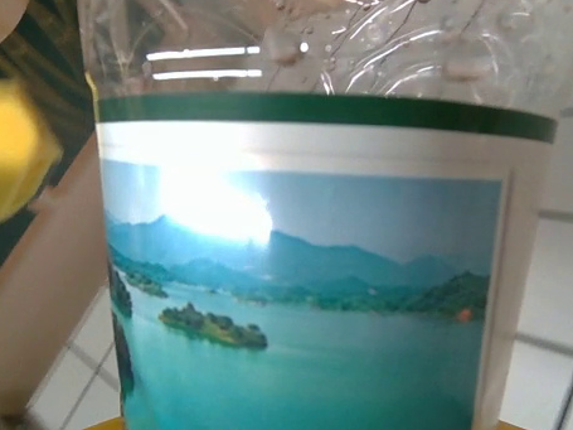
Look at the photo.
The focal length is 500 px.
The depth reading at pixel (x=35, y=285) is 72.4 centimeters.
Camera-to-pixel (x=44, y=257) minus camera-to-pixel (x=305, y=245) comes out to 68.5 centimeters.
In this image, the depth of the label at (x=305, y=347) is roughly 4.5 centimeters.
